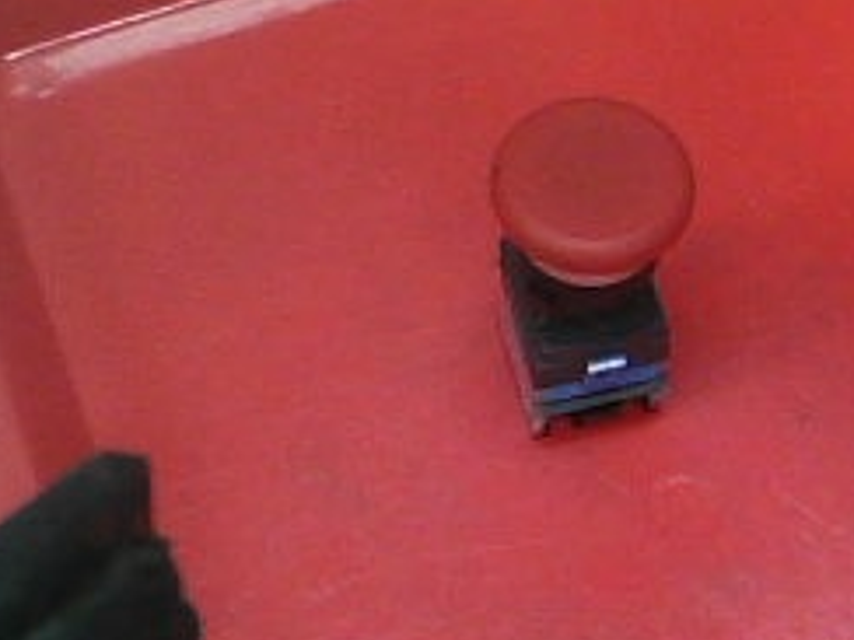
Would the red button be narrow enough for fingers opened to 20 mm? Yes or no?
No.
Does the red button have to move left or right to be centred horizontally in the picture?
left
